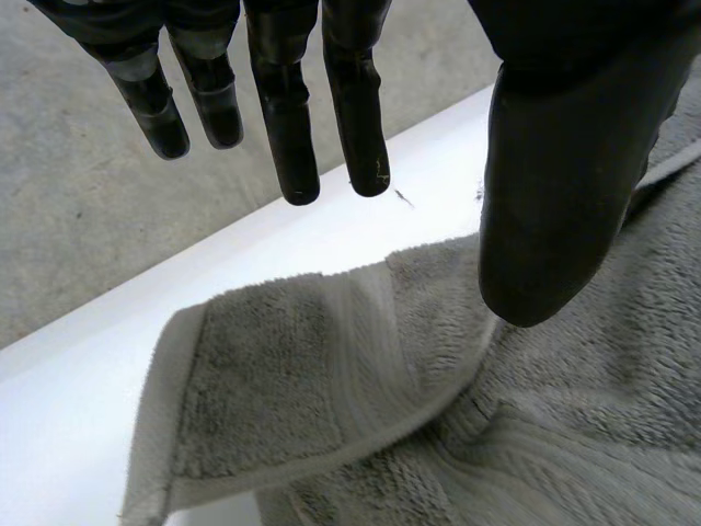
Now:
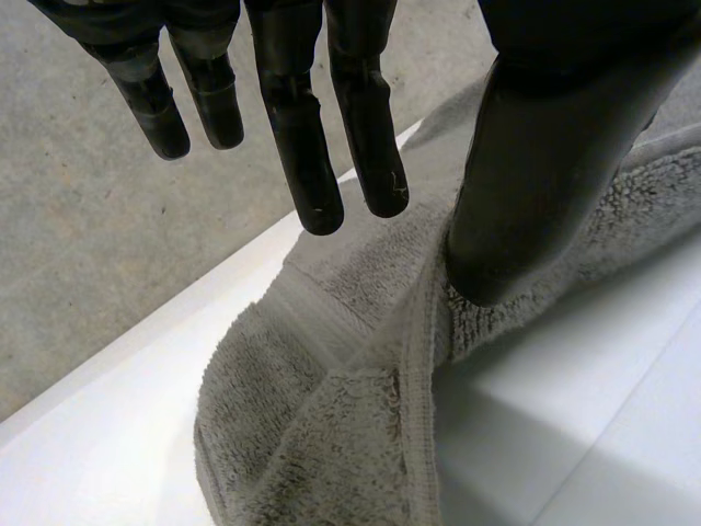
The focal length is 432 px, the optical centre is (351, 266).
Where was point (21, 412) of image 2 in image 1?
out of view
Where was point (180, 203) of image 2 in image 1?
[99, 209]
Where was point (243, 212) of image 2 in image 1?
[168, 225]
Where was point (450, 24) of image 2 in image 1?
[405, 63]
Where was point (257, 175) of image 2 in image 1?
[188, 190]
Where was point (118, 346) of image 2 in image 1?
[7, 356]
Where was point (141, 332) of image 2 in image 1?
[35, 344]
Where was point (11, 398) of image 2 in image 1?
out of view
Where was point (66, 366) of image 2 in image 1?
out of view
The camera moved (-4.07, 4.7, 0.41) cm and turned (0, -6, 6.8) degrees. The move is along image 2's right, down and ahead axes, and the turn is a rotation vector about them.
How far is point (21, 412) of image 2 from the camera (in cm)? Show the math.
Match in image 1: out of view, so can't triangulate
Depth by eye ≈ 48.9 cm
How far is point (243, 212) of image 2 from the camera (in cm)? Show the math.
Match in image 1: (168, 225)
Lens distortion: small
Without the rotation = (168, 225) rotated by (0, 6, -6.8) degrees = (216, 245)
Parallax in y = 245 - 212 = 33 px
Pixels from centre = 245 - 266 = -21 px
Depth = (focal length × move down - pixels from centre × move ahead) / parallax = (432 × 4.7 - (-21) × 0.41) / 33 = (2030.4 - (-8.61)) / 33 = 2039.01 / 33 = 61.8 cm
